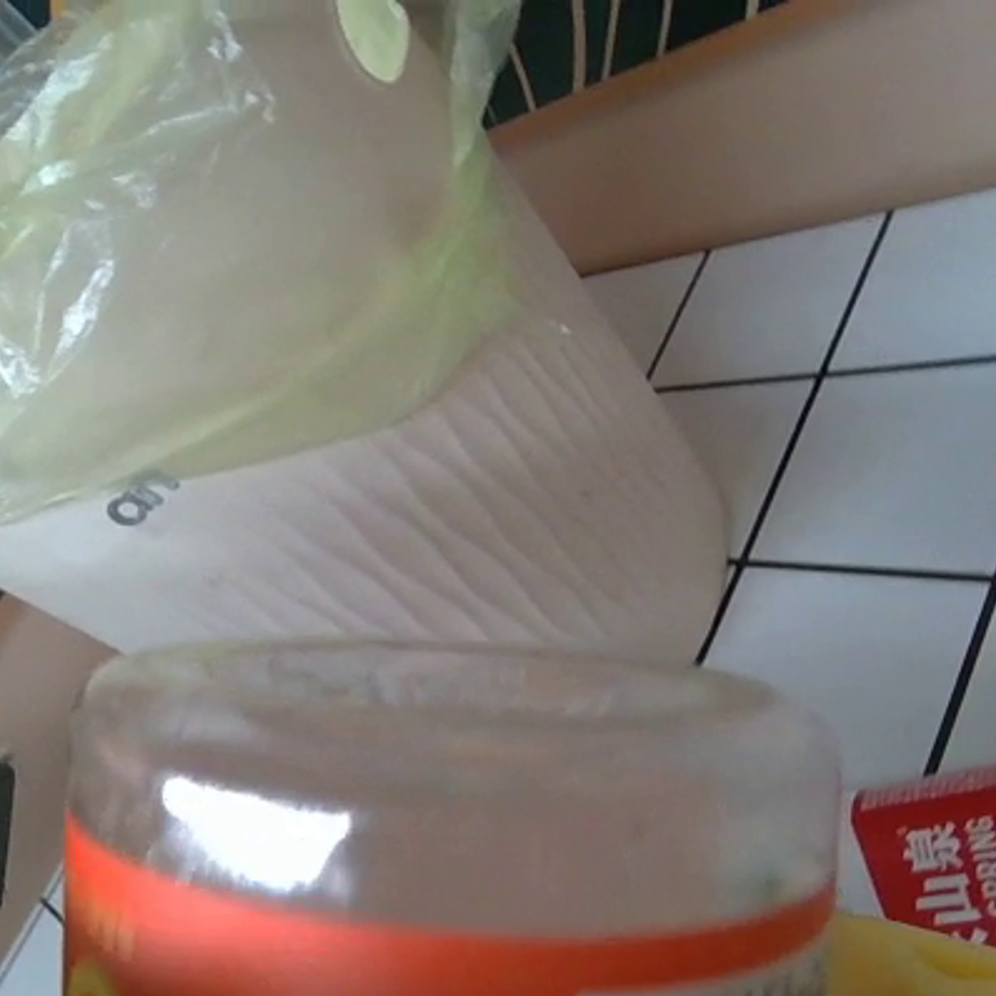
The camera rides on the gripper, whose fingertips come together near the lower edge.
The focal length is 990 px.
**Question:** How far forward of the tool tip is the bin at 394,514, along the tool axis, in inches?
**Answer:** Approximately 9 in.

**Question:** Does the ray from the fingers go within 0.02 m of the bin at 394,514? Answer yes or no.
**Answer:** No.

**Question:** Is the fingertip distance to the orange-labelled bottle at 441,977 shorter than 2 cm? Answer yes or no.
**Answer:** No.

